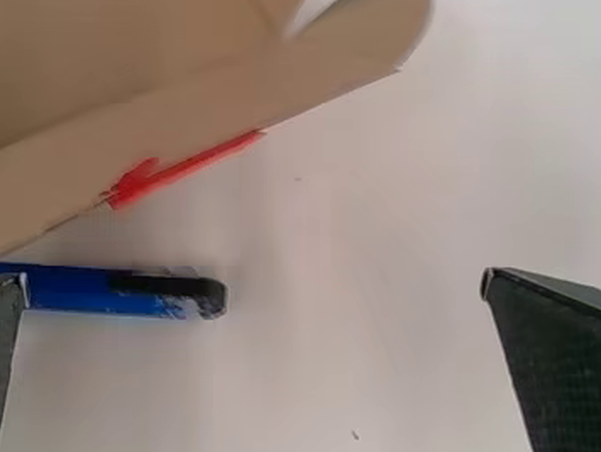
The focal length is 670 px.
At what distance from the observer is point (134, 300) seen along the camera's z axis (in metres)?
0.195

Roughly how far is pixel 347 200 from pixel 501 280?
14.6 cm

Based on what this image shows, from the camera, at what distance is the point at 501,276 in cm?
10.3

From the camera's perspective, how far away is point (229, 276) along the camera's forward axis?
8.77 inches

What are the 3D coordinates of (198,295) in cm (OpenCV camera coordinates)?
(-3.1, 2.1, 19.7)

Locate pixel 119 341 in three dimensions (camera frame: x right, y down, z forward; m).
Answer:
(-0.057, 0.036, 0.204)

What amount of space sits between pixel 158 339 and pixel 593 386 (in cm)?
15.2

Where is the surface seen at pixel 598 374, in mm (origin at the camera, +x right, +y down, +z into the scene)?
(33, 16, 76)

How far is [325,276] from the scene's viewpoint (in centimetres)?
22.7

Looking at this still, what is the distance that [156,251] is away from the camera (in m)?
0.225

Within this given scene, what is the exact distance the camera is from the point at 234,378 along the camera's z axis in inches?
7.97

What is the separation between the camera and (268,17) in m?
0.243

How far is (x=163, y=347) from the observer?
0.205 meters

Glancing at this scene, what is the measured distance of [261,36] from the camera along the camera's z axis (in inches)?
9.55
